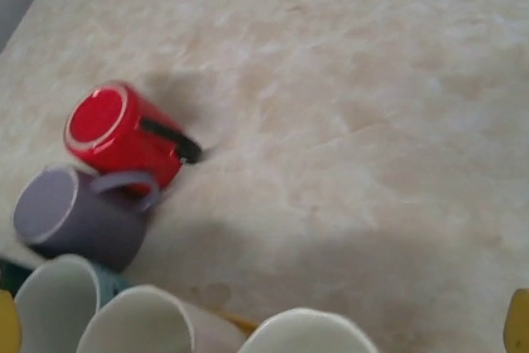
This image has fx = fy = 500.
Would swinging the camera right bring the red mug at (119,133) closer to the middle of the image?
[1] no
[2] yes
1
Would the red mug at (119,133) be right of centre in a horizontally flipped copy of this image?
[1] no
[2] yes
2
